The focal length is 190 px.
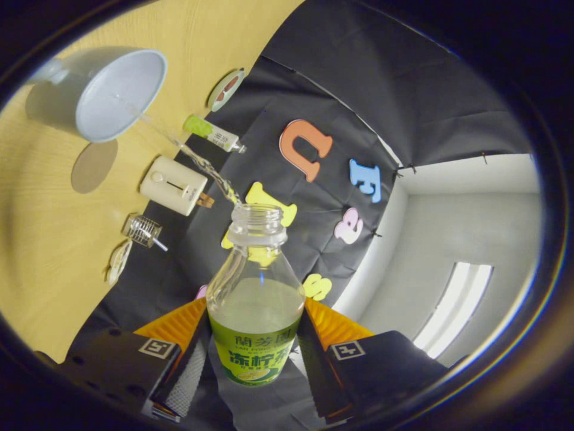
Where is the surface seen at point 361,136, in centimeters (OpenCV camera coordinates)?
(51.2, -59.0, 110.8)

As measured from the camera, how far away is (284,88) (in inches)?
30.78

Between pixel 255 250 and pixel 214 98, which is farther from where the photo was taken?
pixel 214 98

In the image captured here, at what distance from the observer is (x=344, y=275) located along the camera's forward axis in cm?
130.8

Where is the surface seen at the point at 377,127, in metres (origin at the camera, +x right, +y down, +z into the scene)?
(0.635, -0.671, 1.058)

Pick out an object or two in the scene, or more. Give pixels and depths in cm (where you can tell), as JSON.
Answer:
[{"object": "small green tube", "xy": [213, 133], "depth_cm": 46.9}, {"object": "round coaster", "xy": [226, 89]}, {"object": "bottle", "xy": [255, 299], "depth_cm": 8.8}, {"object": "pale blue cup", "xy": [110, 96]}, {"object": "thin juice stream", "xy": [193, 158]}, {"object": "little glass vial", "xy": [142, 230]}]

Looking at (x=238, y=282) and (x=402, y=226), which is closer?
(x=238, y=282)

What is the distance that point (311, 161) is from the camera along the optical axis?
0.960 m

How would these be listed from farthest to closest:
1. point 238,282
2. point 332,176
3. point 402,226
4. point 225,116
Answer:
point 402,226
point 332,176
point 225,116
point 238,282

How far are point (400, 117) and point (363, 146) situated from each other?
1.238 ft

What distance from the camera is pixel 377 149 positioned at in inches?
48.24

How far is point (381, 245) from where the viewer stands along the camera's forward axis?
164.6 centimetres

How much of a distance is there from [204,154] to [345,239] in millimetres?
1006

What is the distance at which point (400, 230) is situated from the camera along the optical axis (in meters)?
1.861

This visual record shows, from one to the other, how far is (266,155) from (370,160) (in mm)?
787

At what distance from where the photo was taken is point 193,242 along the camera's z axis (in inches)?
28.94

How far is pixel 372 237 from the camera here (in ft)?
4.547

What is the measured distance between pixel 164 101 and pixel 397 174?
1681 millimetres
